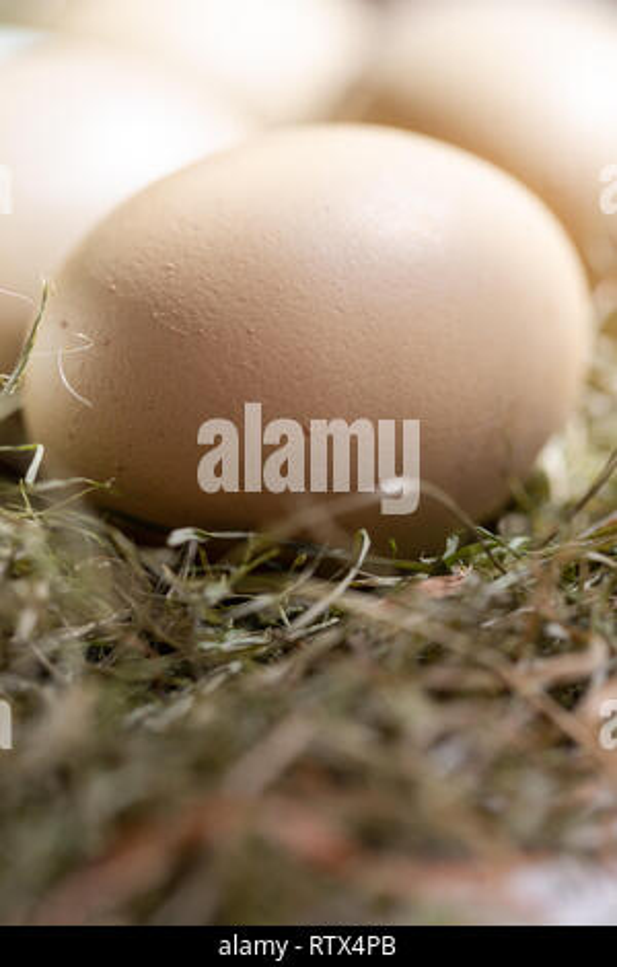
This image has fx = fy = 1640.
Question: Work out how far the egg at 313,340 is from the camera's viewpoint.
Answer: Seen from the camera, the egg at 313,340 lies at a depth of 15.9 centimetres.

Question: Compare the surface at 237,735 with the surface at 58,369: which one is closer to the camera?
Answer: Between the surface at 237,735 and the surface at 58,369, the one that comes first in depth is the surface at 237,735.

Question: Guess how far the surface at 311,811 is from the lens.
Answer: In camera coordinates, the surface at 311,811 has a depth of 12.5 centimetres.

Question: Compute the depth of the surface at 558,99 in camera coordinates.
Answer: The camera sees the surface at 558,99 at a depth of 19.8 centimetres.

